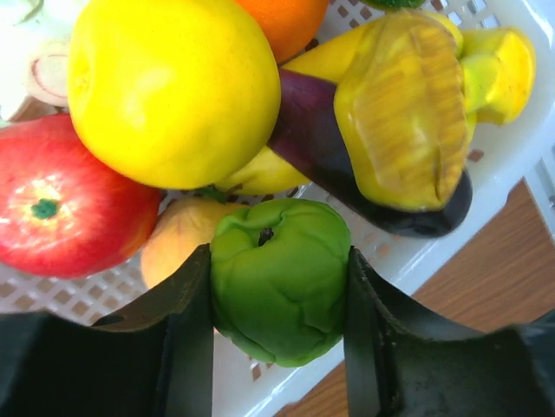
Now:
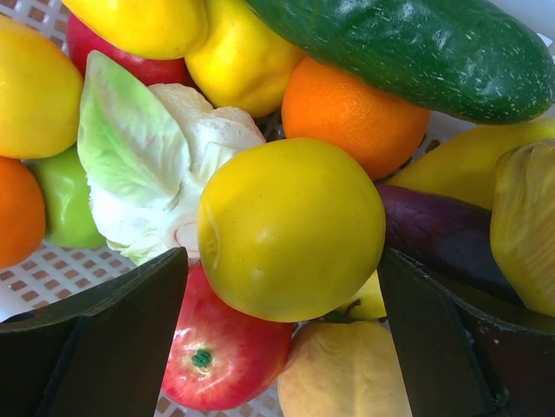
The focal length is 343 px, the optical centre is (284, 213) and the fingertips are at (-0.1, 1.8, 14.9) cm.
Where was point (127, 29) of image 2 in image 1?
out of view
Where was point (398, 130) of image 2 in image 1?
[298, 5]
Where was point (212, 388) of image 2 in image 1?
[53, 245]
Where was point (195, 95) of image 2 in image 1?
out of view
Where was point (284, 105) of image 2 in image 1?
out of view
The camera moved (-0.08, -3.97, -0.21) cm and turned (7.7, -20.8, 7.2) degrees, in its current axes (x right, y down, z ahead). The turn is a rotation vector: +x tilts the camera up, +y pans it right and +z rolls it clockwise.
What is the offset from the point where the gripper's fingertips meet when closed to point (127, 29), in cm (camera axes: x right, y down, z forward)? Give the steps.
Same point in image 1: out of view, so can't triangulate
Depth by eye ~ 13.3 cm
Right of the camera = (x - centre x) * depth / focal length = (127 - 284) * 13.3 / 343 = -6.1 cm
Down from the camera = (y - centre y) * depth / focal length = (29 - 213) * 13.3 / 343 = -7.1 cm
Offset = (right, down, depth) - fingertips = (-6.1, -7.1, 13.3) - (-0.1, 1.8, 14.9) = (-6.0, -8.9, -1.6) cm
Between the fingers? no
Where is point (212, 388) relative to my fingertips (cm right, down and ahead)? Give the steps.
Same point in image 1: (53, 245)
Lens distortion: small
With the camera's turn undone = (53, 245) rotated by (-7.7, 20.8, -7.2) degrees = (208, 302)
Shift in y = 302 - 388 = -86 px
Pixels from centre = 302 - 213 = 89 px
Depth = (focal length * move down - pixels from centre * move ahead) / shift = (343 * (-3.97) - 89 * (-0.21)) / (-86) = (-1361.71 - (-18.69)) / (-86) = -1343.02 / (-86) = 15.6 cm
Right of the camera = (x - centre x) * depth / focal length = (212 - 284) * 15.6 / 343 = -3.3 cm
Down from the camera = (y - centre y) * depth / focal length = (388 - 213) * 15.6 / 343 = 8.0 cm
Offset = (right, down, depth) - fingertips = (-3.3, 8.0, 15.6) - (-0.1, 1.8, 14.9) = (-3.2, 6.2, 0.7) cm
Between the fingers? no
